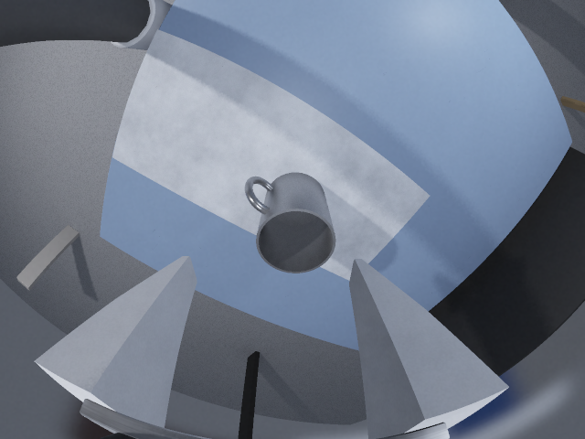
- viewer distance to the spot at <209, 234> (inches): 16.2
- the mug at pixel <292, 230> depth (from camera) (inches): 15.2
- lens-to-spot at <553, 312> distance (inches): 10.4
